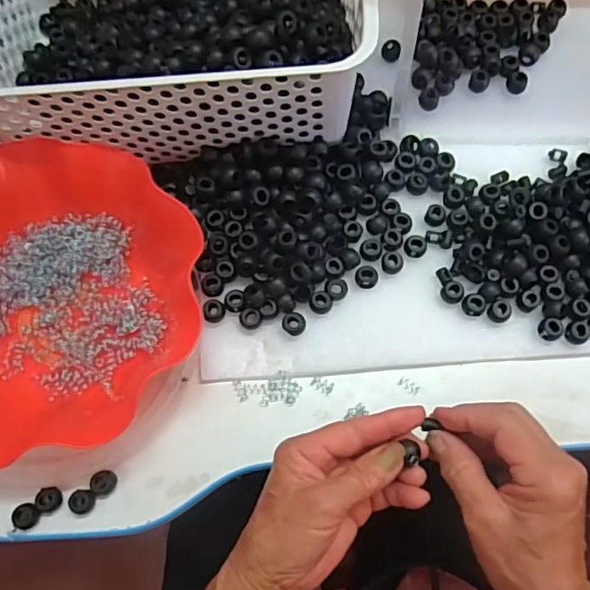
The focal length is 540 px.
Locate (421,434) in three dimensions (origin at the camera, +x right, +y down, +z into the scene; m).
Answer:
(0.082, 0.092, 0.339)

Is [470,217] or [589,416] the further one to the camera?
[470,217]

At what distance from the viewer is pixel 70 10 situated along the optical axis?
53.0cm

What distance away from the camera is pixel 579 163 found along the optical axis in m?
0.46

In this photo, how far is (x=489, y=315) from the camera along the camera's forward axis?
16.22 inches

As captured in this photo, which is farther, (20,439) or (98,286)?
(98,286)

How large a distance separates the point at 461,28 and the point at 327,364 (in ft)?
1.06

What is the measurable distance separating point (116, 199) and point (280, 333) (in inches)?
6.33

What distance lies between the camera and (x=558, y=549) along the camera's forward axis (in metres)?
0.28

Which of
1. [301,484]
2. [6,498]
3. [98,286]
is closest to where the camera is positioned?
[301,484]

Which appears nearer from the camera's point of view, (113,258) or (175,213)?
(175,213)

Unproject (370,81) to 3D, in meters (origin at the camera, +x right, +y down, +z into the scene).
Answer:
(0.066, -0.182, 0.489)

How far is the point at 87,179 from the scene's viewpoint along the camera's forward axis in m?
0.42

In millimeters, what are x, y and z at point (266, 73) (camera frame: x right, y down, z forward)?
(-18, -143, 376)

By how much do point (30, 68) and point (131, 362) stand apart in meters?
0.28

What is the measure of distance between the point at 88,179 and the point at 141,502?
9.58 inches

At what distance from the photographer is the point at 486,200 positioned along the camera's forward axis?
446mm

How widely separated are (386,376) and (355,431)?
0.274ft

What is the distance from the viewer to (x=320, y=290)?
41.8cm

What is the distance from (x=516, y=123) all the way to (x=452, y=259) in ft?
0.48

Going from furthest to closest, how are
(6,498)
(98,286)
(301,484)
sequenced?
(98,286) → (6,498) → (301,484)

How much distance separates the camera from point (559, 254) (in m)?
0.41

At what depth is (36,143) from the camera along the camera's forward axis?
0.41 meters
